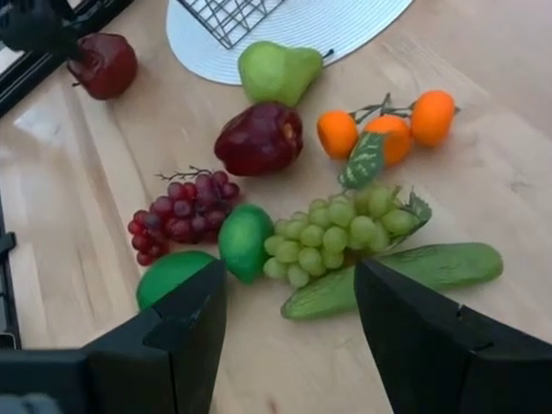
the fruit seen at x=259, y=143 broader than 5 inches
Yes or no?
No

